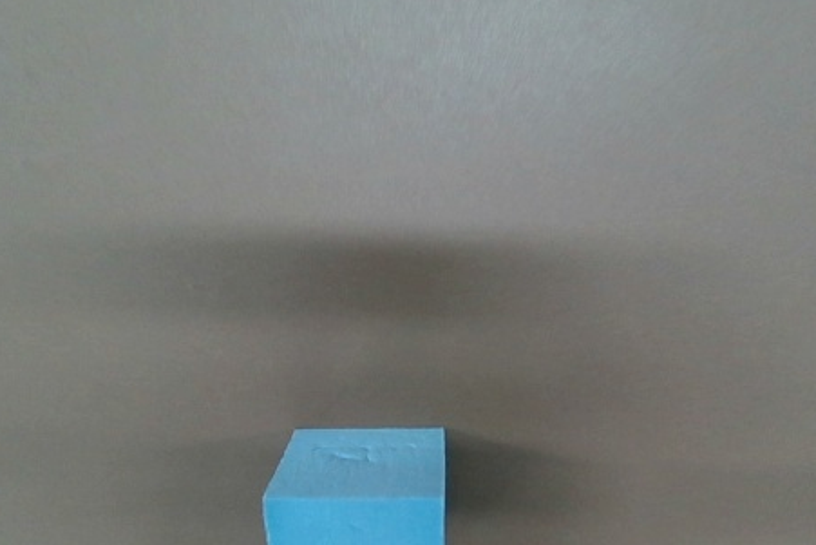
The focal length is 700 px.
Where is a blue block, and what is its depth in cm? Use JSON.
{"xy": [355, 497], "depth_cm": 20.8}
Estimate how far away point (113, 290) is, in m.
0.265
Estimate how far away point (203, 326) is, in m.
0.269
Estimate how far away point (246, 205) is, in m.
0.256
